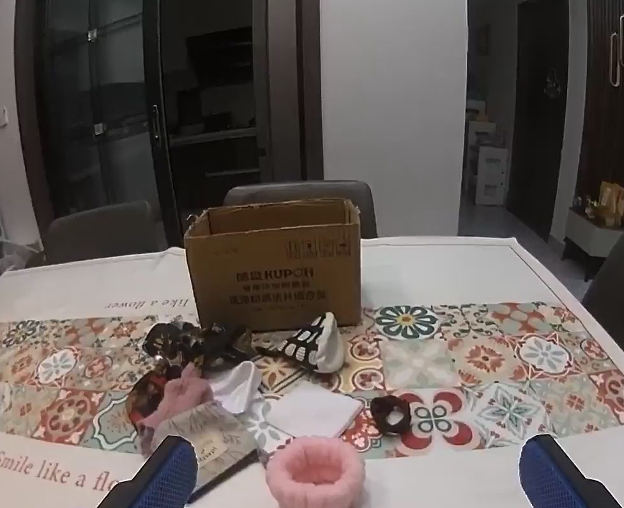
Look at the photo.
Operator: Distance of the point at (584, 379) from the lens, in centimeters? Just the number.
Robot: 39.5
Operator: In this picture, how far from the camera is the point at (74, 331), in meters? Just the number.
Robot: 0.602
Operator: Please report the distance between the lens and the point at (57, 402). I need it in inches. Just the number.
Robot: 17.0
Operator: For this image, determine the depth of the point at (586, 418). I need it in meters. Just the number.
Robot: 0.338
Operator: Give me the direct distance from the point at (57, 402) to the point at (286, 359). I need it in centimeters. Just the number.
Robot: 33.5
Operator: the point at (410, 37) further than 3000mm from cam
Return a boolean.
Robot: False
